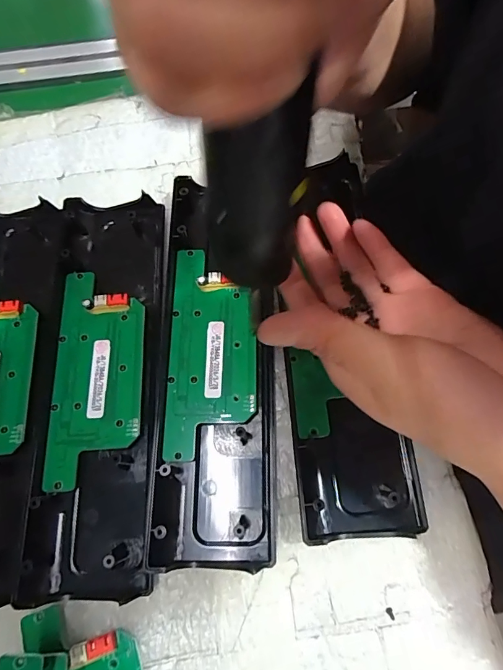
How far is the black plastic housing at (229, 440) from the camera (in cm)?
24.8
